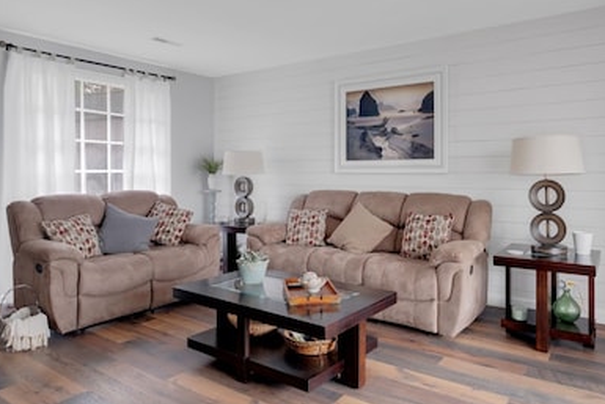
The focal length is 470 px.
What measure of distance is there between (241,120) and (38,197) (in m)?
2.50

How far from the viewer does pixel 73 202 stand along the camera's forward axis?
13.6ft

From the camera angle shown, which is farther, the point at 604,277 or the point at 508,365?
the point at 604,277

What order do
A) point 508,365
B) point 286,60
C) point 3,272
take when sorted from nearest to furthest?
point 508,365 → point 3,272 → point 286,60

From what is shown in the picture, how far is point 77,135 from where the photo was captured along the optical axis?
4.73 meters

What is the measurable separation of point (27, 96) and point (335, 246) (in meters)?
3.16

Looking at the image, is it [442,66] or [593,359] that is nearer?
[593,359]

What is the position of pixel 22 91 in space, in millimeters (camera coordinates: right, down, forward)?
(-2545, -1011, 4225)

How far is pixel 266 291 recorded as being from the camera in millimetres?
2956

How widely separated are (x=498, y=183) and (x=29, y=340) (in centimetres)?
379

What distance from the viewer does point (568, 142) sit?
126 inches

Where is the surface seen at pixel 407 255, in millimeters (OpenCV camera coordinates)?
(890, 440, 3941)

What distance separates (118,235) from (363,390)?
8.34 feet

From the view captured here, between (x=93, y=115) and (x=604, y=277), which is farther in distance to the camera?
(x=93, y=115)

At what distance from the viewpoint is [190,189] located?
5.86 meters

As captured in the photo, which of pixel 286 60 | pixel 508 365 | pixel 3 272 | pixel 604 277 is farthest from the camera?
pixel 286 60

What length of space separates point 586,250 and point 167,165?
427 cm

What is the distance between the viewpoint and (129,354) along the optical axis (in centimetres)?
313

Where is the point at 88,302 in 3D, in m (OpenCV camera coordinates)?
(-1.57, 0.73, 3.50)

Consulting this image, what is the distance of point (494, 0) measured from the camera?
3.36 m

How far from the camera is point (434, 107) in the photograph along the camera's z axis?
14.2 ft

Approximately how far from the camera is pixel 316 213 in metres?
4.61

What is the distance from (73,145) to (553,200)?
4.37 meters
